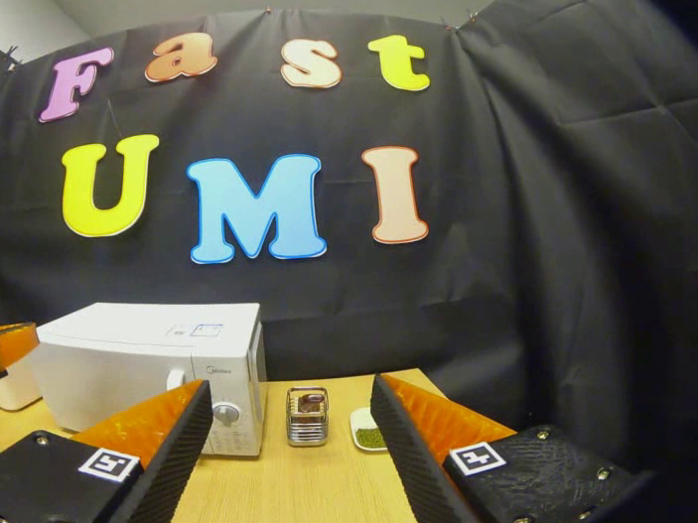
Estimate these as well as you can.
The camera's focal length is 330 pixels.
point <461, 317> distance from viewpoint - 85.4 cm
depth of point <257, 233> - 77.2 cm
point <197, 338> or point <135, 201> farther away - point <135, 201>
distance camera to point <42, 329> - 34.6 cm
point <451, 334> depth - 85.1 cm
